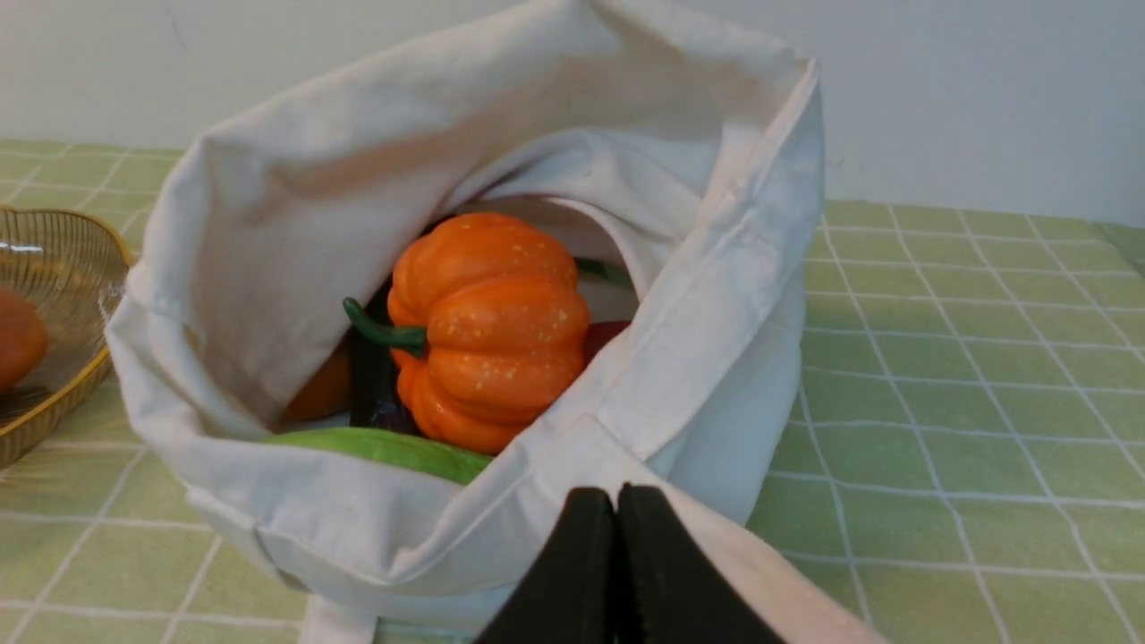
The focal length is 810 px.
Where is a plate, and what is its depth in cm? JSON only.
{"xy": [65, 256], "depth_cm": 43.7}
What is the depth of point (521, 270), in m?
0.275
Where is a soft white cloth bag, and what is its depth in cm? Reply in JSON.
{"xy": [304, 202], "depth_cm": 28.5}
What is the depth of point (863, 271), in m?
0.492
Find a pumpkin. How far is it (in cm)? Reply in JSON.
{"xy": [487, 307], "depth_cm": 26.3}
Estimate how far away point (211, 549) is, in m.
0.313
